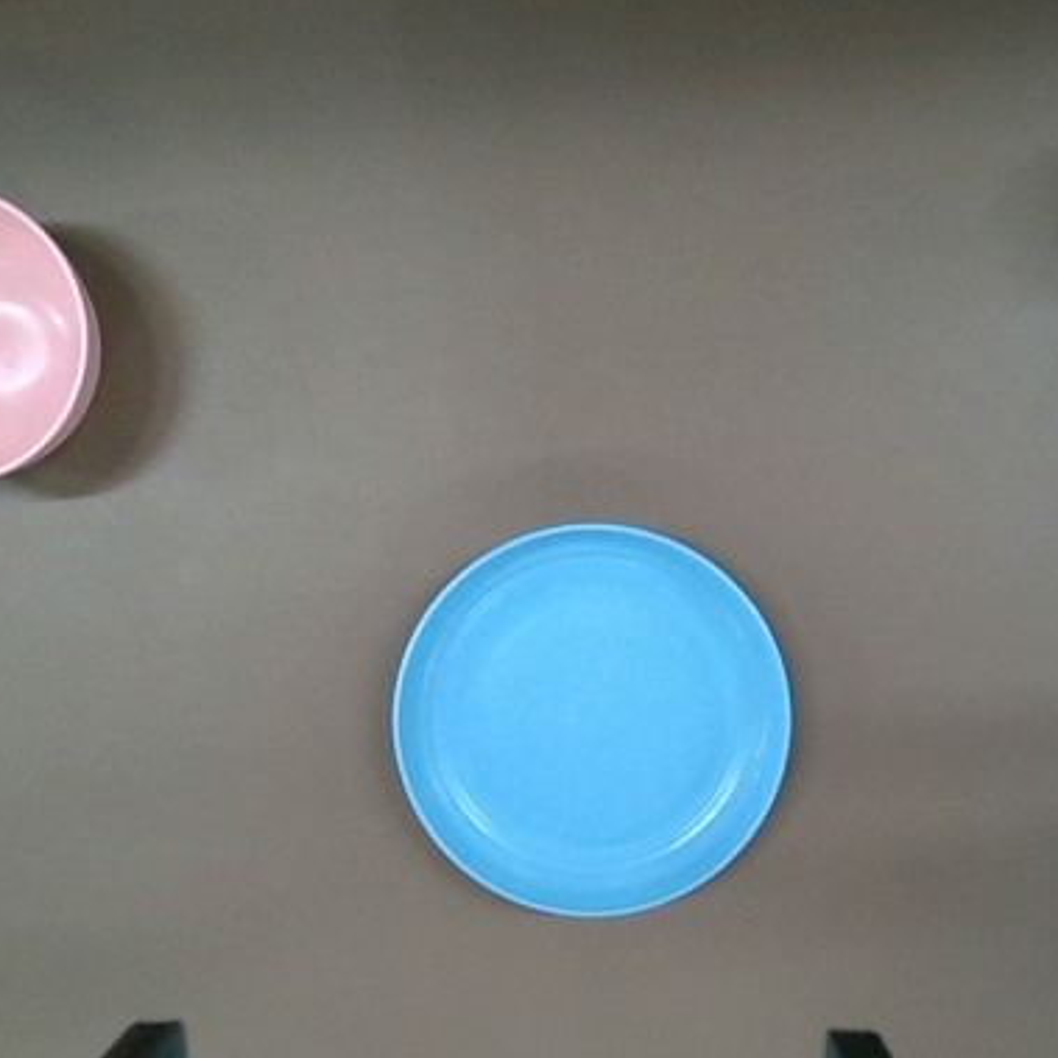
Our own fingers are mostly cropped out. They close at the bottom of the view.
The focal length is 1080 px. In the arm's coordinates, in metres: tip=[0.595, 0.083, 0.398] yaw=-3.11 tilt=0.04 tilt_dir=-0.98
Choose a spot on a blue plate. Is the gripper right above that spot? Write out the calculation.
Blue plate: at (593, 718)
Where the gripper would land: (578, 719)
Error right in the picture ≈ 0.008 m
Error up in the picture ≈ 0.000 m
Picture right, in the arm's axes = (cos(yaw), sin(yaw)) = (cos(-3.11), sin(-3.11)) = (-1.000, -0.032)
Picture up, in the arm's axes = (-sin(yaw), cos(yaw)) = (0.032, -1.000)
Move = error right × picture right + error up × picture up = 0.008 × (-1.000, -0.032) + 0.000 × (0.032, -1.000) = (-0.008, 0.000) m
Target = tip + move = (0.595, 0.083) + (-0.008, 0.000) = (0.587, 0.083) m
Distance to move = √((-0.008)² + 0.000²) = 0.008 m
Lined up (within 0.02 m)? 0.008 < 0.02, so yes
